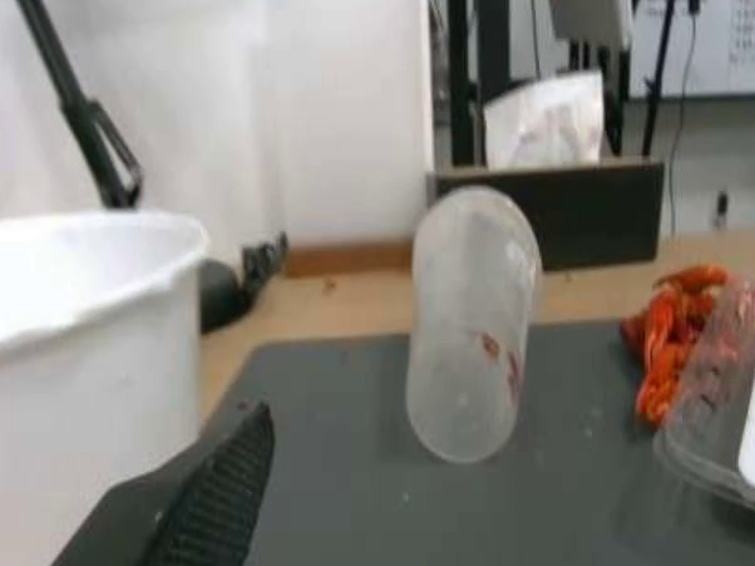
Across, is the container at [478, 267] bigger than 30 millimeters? yes
